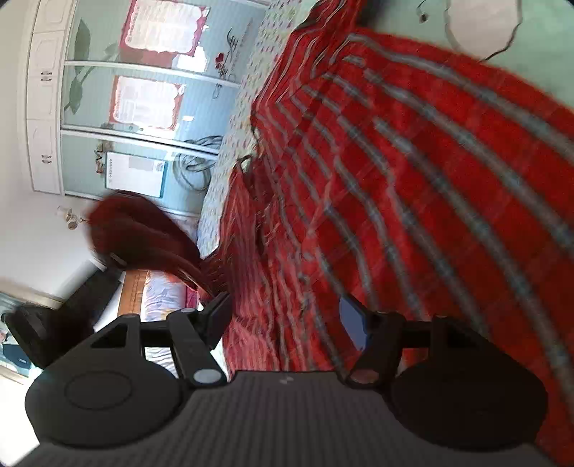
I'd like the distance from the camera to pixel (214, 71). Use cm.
166.3 cm

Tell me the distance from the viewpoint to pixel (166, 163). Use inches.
85.8 in

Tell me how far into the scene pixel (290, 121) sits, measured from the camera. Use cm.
31.4 cm

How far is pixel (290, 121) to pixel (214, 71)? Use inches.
72.8 in

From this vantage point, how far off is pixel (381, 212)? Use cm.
15.3 cm

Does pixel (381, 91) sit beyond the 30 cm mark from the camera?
No

